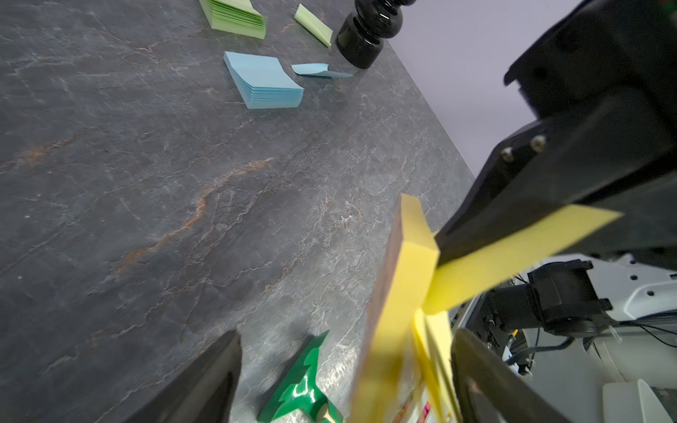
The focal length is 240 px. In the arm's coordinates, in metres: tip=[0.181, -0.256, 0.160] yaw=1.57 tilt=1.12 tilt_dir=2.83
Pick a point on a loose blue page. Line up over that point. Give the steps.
Loose blue page: at (318, 70)
Spot straight below the gripper: (341, 343)
Gap right in the picture: about 0.030 m (measured parallel to the ground, though from here the point appears left of the landing spot)
Gap up in the picture: about 0.389 m
Picture right, in the arm's axes = (cos(yaw), sin(yaw)) = (cos(1.57), sin(1.57)) = (0.001, 1.000)
Picture up, in the arm's axes = (-sin(yaw), cos(yaw)) = (-1.000, 0.001)
Move = gap right * picture right + gap up * picture up = 0.030 * (0.001, 1.000) + 0.389 * (-1.000, 0.001) = (-0.389, 0.030) m
Goal = tip + move = (0.181, -0.256) + (-0.389, 0.030) = (-0.208, -0.226) m
Distance to move = sqrt((-0.389)^2 + 0.030^2) = 0.390 m
Lined up to begin with (within 0.02 m)? 0.390 >= 0.02, so no
